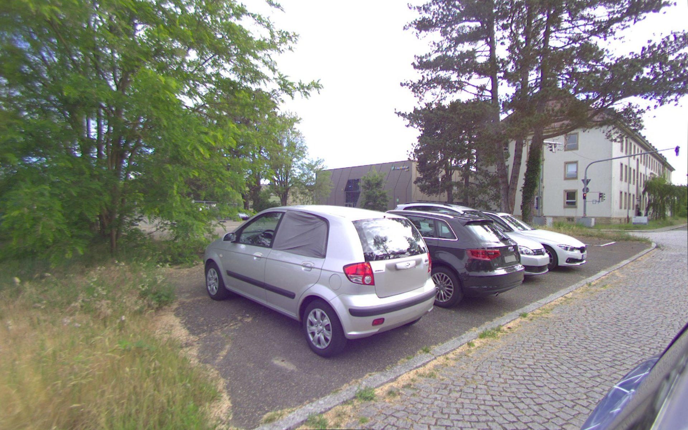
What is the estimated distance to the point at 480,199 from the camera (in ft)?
152

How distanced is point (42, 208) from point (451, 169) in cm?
4539

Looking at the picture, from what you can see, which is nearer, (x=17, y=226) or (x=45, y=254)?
(x=17, y=226)

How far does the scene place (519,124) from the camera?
1798 cm

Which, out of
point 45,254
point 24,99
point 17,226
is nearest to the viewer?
point 17,226

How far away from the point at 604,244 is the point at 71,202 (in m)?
19.2

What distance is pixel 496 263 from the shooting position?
5.27m

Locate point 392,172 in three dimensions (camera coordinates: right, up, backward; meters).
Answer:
(9.87, 6.85, -65.74)

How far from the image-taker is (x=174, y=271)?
7.11 metres

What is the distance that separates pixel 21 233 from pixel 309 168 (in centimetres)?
4412

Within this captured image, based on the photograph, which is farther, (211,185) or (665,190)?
(665,190)

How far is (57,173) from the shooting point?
518 centimetres

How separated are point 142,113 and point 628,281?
1035cm

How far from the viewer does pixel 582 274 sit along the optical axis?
8.80 m

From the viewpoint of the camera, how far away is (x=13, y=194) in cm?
471

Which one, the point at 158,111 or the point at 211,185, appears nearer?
the point at 158,111

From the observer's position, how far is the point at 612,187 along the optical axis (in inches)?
1629

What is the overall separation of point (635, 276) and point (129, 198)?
457 inches

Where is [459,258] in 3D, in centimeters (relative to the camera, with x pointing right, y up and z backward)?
(182, -70, -541)

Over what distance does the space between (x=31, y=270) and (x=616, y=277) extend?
12.2 meters

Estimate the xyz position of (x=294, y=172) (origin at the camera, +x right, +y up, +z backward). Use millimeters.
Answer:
(-6476, 5225, -50847)

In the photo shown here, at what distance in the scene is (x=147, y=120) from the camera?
17.8 feet

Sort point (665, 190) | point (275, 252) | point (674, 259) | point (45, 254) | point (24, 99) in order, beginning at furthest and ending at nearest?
point (665, 190), point (674, 259), point (24, 99), point (45, 254), point (275, 252)
